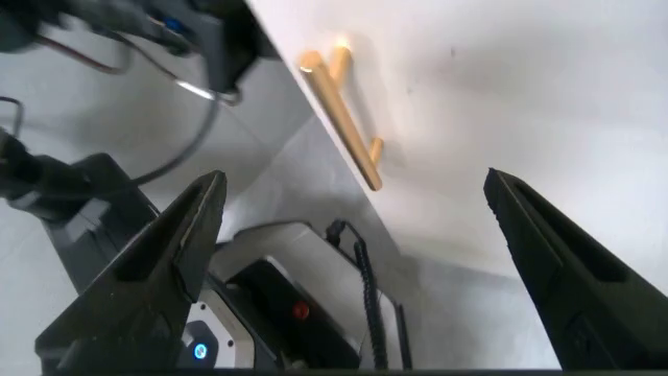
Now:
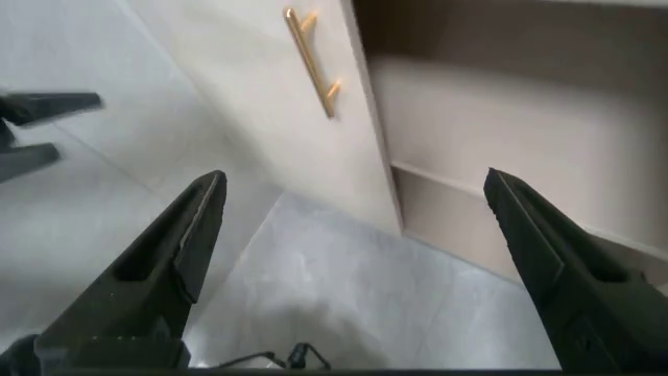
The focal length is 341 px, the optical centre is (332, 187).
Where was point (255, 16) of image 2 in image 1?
out of view
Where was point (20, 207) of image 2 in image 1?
[74, 35]
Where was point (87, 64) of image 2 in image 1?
out of view
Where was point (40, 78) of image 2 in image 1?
out of view
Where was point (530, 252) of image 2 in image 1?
on the gripper
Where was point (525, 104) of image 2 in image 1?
out of view
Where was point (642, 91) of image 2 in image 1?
out of view
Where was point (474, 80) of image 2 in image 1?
out of view
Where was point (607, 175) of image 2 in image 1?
out of view
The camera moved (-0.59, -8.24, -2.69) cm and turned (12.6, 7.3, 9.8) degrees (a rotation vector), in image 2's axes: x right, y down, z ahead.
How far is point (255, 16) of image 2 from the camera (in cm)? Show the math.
Match in image 1: out of view, so can't triangulate
Depth ~ 41.9 cm
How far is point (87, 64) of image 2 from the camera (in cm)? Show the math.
Match in image 1: out of view, so can't triangulate
Depth ~ 55.7 cm
